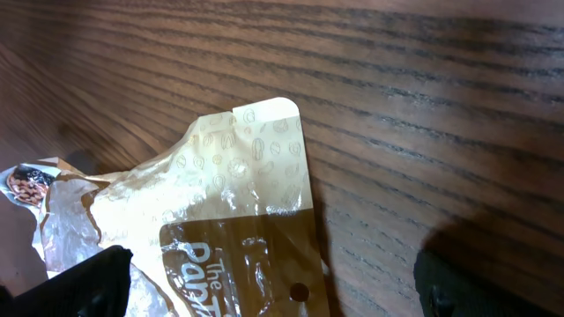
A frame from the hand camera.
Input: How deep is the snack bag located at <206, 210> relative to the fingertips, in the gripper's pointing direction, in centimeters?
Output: 2.3
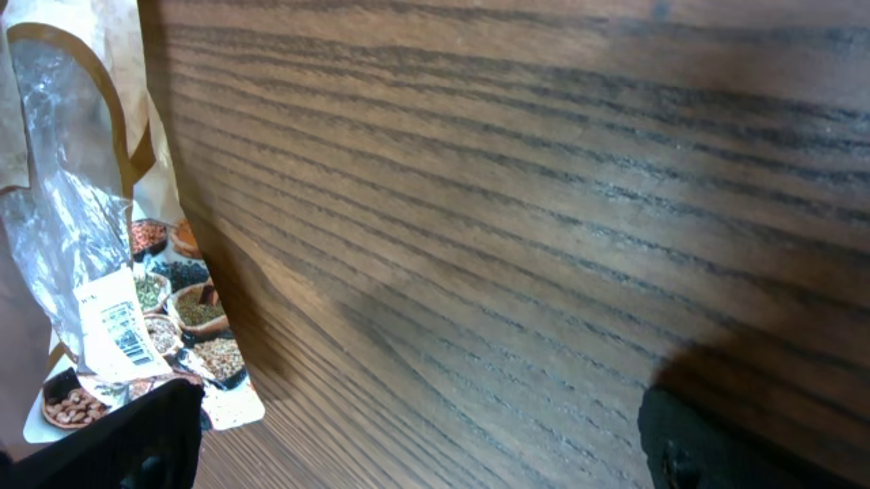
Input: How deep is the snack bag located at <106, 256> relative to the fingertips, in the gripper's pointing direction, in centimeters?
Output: 6.5
